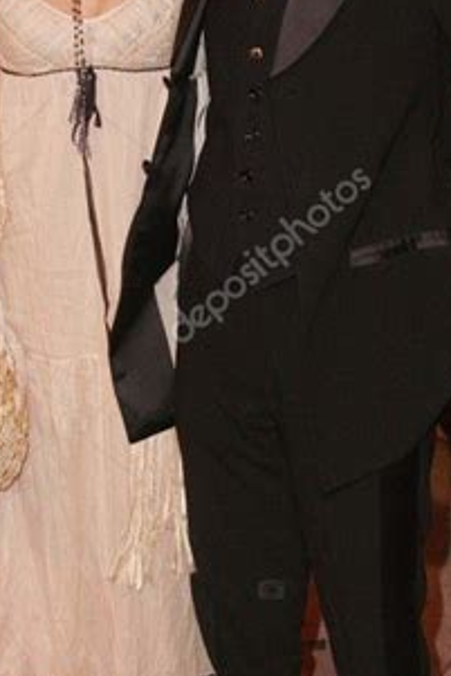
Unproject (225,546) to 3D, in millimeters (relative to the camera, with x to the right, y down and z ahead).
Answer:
(0, 321, 3412)

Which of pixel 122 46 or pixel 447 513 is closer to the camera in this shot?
pixel 122 46

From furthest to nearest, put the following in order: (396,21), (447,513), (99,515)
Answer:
1. (447,513)
2. (99,515)
3. (396,21)

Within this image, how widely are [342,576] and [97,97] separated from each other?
33.7 inches

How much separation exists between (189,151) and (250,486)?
1.69 feet

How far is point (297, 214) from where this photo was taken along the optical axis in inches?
125

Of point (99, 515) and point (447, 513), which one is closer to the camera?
point (99, 515)

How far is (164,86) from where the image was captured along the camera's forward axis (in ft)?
11.6

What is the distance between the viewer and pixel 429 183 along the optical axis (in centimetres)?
319

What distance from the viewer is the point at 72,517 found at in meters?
3.68

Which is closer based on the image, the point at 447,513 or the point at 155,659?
the point at 155,659

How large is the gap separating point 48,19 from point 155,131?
0.25 metres

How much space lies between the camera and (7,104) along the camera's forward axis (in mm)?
3581

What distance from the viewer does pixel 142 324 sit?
11.4ft

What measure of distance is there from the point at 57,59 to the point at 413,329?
0.75m

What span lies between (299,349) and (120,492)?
550mm

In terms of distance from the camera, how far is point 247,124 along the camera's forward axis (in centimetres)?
321

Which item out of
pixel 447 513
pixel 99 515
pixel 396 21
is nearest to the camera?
pixel 396 21

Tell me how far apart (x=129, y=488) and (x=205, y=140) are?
0.62 m

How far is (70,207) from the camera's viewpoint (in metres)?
3.56

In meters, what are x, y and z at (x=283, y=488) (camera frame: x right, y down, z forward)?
(0.09, 0.23, 3.36)

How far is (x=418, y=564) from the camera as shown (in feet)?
10.9

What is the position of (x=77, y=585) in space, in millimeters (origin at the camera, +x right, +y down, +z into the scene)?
(-248, 413, 3711)
